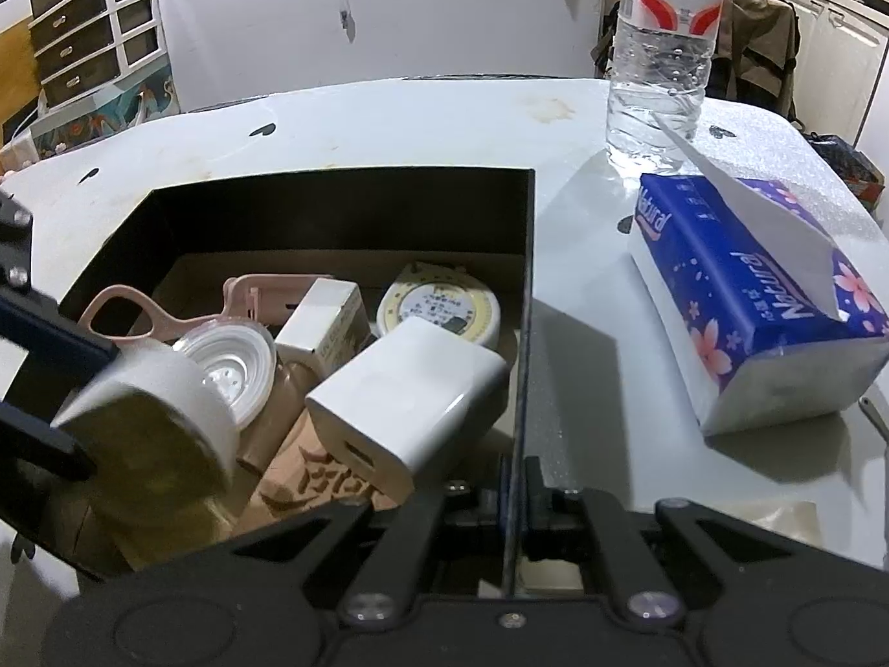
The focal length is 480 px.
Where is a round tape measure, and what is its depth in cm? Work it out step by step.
Position in the image: (439, 294)
Opposite edges: (383, 296), (499, 310)
Apparent span = sqrt((499 - 383)^2 + (310 - 296)^2) = 117 px
Real span ≈ 5.0 cm
Distance = focal length * real span / apparent span = 480 * 5.0 / 117 = 20.5 cm
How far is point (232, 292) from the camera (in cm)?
17.7
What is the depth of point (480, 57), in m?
0.958
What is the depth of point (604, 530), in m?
0.075
